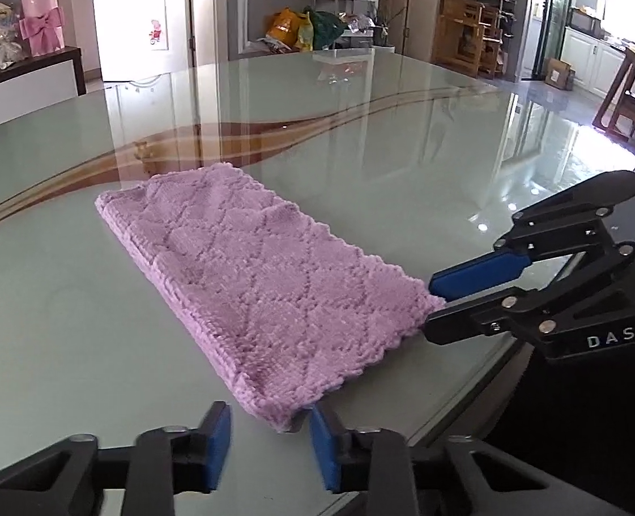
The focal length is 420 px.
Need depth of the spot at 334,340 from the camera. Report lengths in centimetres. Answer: 19.6 cm from the camera.
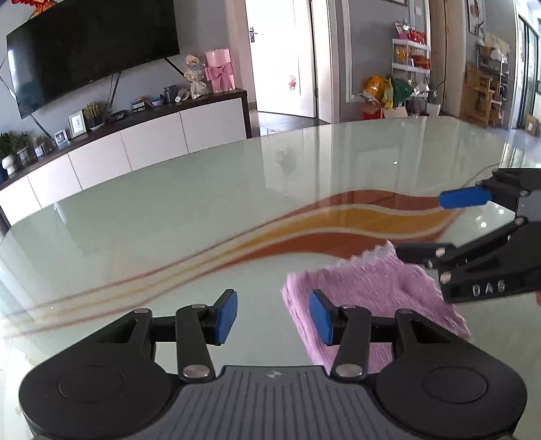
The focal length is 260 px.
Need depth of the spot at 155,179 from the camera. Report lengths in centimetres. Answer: 44.4 cm from the camera.
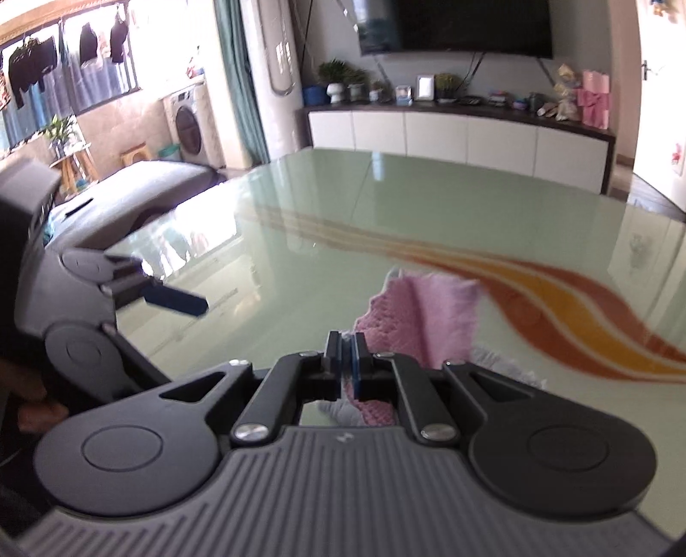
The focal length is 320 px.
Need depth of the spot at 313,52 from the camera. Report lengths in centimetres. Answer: 204.0 cm from the camera.
